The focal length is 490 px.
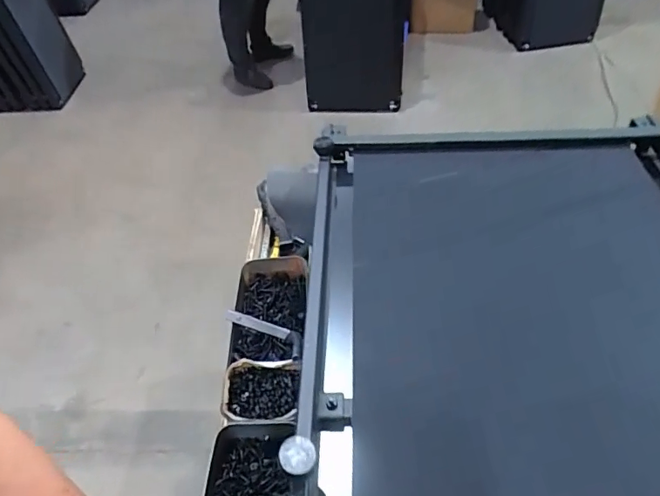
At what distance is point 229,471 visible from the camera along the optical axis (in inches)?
26.66

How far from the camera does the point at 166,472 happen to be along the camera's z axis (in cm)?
127.5

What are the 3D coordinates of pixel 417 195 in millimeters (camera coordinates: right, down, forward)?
(116, -70, 649)

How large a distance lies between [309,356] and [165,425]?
108.7 centimetres

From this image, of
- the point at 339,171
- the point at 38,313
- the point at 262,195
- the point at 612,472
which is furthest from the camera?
the point at 38,313

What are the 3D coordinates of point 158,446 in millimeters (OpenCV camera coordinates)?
(-470, 542, 1332)

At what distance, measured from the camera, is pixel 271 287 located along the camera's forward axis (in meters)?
0.93

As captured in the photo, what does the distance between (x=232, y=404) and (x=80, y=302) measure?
52.57 inches

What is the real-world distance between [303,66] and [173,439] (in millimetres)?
2102

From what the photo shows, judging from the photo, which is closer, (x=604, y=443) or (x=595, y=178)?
(x=604, y=443)

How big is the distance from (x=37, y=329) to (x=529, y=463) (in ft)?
5.74

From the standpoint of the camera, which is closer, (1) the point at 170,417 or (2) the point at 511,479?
(2) the point at 511,479

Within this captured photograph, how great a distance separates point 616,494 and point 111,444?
1262mm

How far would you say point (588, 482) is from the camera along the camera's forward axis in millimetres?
502

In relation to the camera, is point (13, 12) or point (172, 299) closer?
point (172, 299)

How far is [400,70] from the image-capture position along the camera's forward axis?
104.08 inches

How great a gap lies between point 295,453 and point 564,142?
1.846ft

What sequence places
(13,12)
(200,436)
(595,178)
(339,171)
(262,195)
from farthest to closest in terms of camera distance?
(13,12), (200,436), (262,195), (339,171), (595,178)

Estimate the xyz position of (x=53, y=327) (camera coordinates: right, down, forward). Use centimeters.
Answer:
(-98.8, 28.5, 174.1)

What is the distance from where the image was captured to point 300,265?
3.049 ft

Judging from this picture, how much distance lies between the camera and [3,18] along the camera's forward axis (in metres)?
2.16

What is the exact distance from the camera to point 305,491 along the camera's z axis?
14.88 inches

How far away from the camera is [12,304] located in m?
1.82
